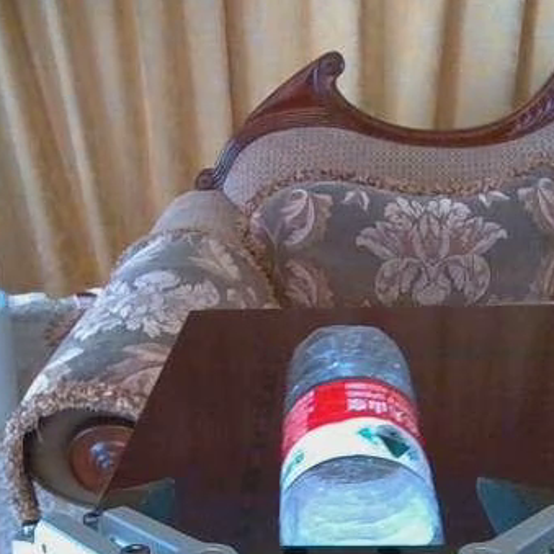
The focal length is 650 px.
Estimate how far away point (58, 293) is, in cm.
236.0
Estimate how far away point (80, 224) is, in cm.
226.1
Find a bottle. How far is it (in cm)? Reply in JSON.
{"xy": [355, 471], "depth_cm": 23.9}
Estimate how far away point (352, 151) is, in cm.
150.6
